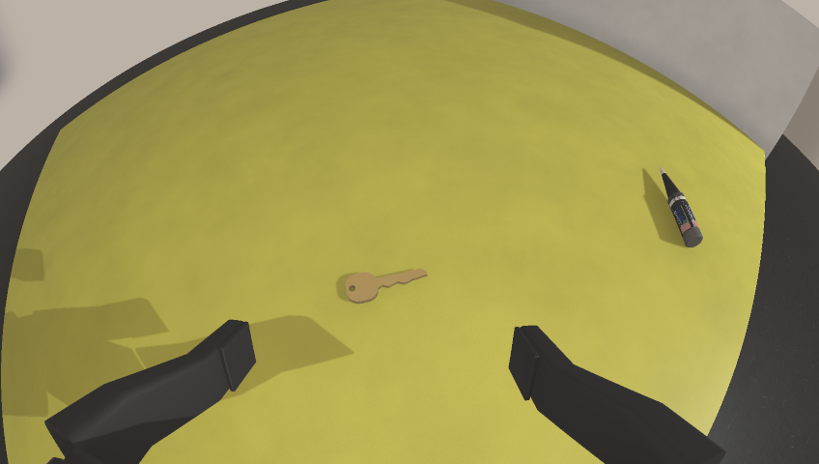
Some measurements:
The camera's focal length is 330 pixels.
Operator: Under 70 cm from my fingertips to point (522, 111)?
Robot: Yep
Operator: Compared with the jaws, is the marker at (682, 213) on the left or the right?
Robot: Right, that's it.
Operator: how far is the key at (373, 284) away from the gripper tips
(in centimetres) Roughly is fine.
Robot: My estimate: 7 cm.
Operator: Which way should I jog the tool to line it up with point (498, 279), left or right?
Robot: Confirmed: right.
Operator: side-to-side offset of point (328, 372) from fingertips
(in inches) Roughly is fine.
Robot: It's 1 in to the left.
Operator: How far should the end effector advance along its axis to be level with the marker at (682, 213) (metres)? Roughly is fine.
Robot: 0.09 m more.
